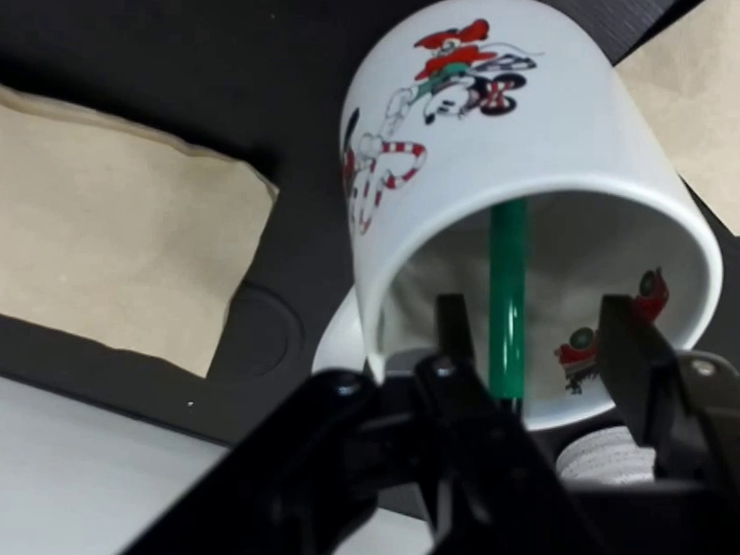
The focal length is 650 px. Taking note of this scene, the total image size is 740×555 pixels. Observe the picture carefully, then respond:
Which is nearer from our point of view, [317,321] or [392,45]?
[392,45]

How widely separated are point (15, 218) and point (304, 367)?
0.431ft

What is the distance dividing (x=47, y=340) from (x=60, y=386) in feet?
0.099

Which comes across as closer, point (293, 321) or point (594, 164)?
point (594, 164)

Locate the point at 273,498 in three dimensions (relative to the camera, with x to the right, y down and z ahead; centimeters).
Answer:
(-1.3, 3.1, 9.2)

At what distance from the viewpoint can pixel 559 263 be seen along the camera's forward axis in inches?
8.78

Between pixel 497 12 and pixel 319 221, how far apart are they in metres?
0.103

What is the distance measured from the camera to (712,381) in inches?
4.64

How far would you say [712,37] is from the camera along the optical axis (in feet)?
0.704

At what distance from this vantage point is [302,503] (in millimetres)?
99

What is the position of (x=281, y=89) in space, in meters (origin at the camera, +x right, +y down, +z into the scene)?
(-0.030, -0.063, 0.220)

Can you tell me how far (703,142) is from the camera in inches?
9.53

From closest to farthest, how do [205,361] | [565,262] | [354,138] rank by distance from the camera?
[354,138]
[565,262]
[205,361]

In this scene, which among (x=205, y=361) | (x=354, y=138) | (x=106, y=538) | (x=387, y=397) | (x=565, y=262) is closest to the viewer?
(x=387, y=397)

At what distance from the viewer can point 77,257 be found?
24.7cm

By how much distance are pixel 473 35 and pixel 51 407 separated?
0.362 meters

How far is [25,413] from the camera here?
1.357ft

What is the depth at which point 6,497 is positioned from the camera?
0.388m

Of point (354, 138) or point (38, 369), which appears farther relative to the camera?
point (38, 369)

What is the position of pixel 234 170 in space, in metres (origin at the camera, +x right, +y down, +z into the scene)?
(-0.046, -0.037, 0.227)

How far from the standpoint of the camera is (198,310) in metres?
0.262

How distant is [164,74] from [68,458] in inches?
11.47

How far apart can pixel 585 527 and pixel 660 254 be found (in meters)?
0.133
